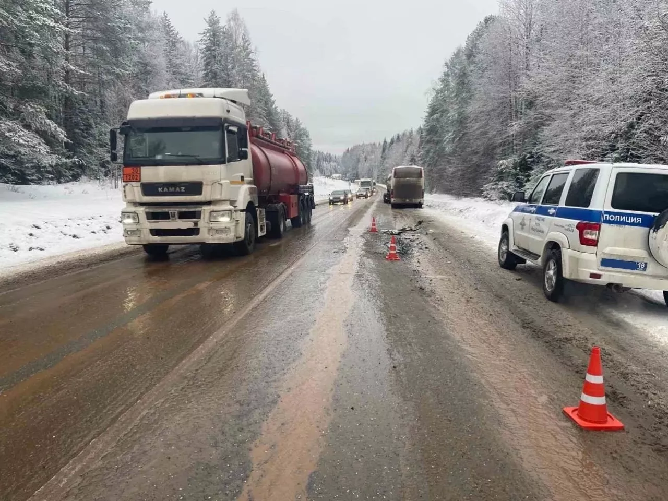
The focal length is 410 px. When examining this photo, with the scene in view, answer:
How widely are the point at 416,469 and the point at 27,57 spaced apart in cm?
2471

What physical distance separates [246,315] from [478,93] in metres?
36.6

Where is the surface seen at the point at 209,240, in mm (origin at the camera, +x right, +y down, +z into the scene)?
(-2724, -211, 9070)

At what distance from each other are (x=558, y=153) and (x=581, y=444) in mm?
22435

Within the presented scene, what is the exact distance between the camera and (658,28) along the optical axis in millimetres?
14211

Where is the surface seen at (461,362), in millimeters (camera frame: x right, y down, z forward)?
(1251, 1102, 4078)

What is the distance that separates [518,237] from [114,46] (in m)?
30.5

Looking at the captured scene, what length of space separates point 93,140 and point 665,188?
34915mm

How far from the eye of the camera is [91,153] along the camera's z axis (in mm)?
31047

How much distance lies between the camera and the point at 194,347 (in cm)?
441

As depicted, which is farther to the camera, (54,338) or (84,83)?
(84,83)

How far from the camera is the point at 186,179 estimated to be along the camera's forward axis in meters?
8.91

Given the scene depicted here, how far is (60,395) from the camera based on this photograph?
3420 millimetres

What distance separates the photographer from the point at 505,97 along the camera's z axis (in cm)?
3300

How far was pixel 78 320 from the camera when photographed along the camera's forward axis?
17.4 feet

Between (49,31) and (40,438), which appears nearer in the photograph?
(40,438)

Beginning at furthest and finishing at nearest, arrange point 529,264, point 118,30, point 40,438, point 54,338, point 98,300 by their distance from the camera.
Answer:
point 118,30 > point 529,264 > point 98,300 > point 54,338 > point 40,438

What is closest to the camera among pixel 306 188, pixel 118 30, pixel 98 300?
pixel 98 300

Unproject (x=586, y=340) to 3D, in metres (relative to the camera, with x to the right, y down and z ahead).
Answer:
(2.89, 1.03, 4.74)

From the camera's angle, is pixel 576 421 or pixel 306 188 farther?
pixel 306 188

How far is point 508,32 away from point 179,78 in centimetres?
3395

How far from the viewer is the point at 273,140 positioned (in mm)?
14664

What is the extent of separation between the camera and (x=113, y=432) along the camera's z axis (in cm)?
291
